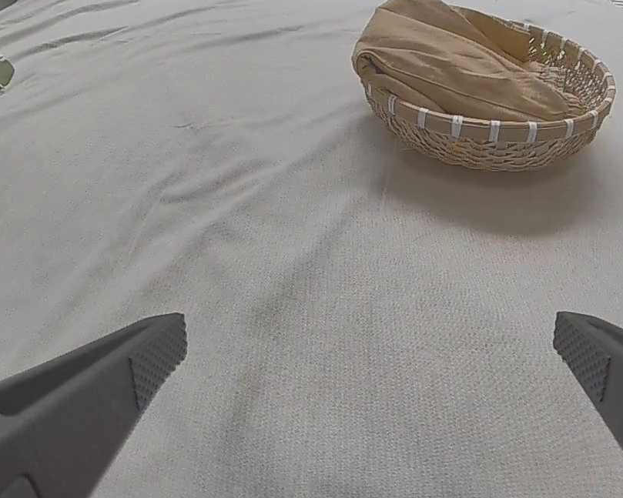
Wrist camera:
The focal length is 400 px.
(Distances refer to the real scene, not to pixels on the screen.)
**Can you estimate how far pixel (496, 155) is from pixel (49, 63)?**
Roughly 77.4 centimeters

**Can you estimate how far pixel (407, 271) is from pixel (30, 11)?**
Roughly 128.4 centimeters

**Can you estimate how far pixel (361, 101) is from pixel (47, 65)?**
Roughly 60.7 centimeters

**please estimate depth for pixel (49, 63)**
Roughly 63.1 centimeters

